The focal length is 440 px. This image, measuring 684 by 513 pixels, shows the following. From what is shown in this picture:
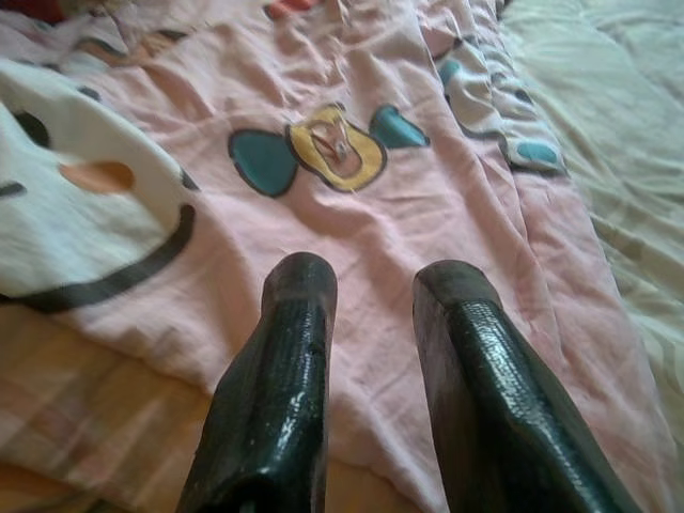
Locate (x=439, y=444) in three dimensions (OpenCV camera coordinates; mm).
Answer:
(17, 36, 80)

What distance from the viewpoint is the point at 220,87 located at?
317 millimetres

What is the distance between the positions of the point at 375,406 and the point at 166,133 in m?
0.21

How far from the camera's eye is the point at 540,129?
34.4cm

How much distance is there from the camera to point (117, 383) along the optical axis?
0.558ft

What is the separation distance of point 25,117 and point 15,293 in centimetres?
9.5

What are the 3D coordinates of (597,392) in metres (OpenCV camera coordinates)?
(0.122, 0.067, 0.207)

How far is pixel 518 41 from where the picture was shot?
0.52 m

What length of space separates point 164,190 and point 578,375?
8.81 inches

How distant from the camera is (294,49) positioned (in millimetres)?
358

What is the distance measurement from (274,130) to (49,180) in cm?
13.9

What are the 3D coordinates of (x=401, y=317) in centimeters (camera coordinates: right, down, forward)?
(2.9, 3.3, 22.6)

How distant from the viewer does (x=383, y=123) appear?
12.64 inches

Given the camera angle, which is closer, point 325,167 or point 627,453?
point 627,453

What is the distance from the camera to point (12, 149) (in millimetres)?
182

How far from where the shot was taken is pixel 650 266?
0.898 feet

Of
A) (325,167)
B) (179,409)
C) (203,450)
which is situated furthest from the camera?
(325,167)

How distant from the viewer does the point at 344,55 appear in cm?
35.3

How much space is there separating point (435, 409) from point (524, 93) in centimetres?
37.1

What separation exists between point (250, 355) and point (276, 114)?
0.26m

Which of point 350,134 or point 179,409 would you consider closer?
point 179,409

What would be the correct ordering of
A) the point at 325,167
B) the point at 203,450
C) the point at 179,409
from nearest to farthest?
the point at 203,450
the point at 179,409
the point at 325,167

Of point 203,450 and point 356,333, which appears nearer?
point 203,450
